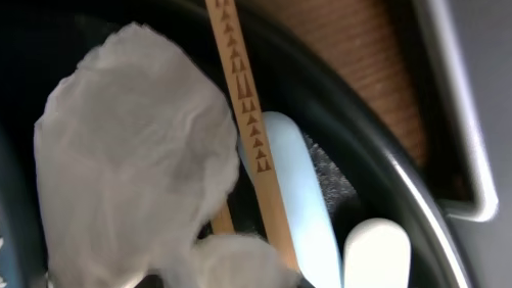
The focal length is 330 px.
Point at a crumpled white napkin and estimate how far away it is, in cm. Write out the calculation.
Position in the image: (135, 164)
Edges: (47, 248), (237, 168)
Apparent size = sqrt((237 - 47)**2 + (248 - 168)**2) = 206 px
Physical size ~ 5.6 cm
Depth = focal length * physical size / apparent size = 330 * 5.6 / 206 = 9.0 cm
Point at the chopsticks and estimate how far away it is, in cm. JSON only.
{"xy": [246, 123], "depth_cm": 9.5}
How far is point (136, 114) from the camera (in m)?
0.09
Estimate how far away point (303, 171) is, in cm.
10.4
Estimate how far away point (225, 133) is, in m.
0.10
